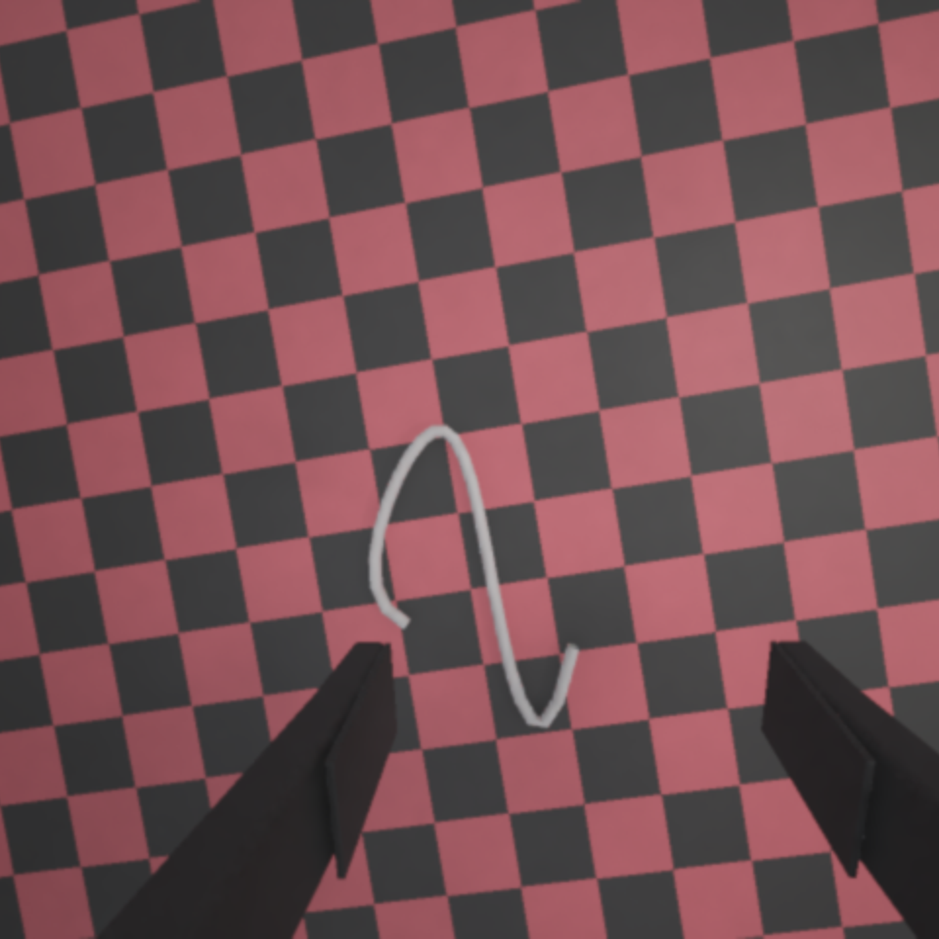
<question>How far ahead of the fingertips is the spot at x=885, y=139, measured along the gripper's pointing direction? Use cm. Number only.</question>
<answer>11.3</answer>
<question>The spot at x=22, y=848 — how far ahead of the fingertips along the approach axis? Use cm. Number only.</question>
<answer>7.8</answer>
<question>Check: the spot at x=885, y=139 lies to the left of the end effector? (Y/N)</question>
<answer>N</answer>
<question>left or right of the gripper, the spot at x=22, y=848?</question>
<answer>left</answer>
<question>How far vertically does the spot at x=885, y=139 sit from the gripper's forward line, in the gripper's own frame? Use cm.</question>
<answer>up by 14.8</answer>
